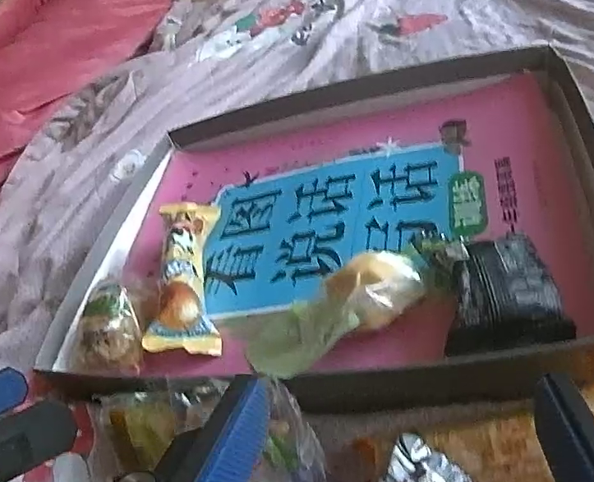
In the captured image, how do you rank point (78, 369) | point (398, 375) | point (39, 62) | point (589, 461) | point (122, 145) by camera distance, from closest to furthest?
point (589, 461) < point (398, 375) < point (78, 369) < point (122, 145) < point (39, 62)

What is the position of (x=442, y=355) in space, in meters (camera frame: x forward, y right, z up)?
(0.195, 0.058, -0.047)

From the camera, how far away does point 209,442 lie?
3.70 inches

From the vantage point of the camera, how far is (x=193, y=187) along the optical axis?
374 millimetres

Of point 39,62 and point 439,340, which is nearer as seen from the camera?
point 439,340

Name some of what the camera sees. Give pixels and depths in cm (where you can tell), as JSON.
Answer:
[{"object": "black pack", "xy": [506, 301], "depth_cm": 17.4}, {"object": "pale green pack", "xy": [329, 318]}, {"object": "orange pack", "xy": [510, 457], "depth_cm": 14.1}]

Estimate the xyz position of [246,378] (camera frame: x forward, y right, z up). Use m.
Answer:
(0.117, -0.013, -0.032)

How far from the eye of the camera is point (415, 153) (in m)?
0.298

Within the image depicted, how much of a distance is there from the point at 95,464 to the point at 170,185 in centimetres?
21.9

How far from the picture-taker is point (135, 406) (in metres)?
0.203

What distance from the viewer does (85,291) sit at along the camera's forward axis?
30.6 cm

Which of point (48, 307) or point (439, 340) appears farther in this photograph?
point (48, 307)

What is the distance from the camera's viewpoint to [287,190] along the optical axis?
1.062 ft

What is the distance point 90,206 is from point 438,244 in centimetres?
29.9

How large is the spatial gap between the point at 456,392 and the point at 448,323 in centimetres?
3.9

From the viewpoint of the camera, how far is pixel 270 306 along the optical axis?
0.842 feet

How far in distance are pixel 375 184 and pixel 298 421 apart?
0.554 feet

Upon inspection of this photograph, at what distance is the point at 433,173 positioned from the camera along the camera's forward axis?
0.279 metres
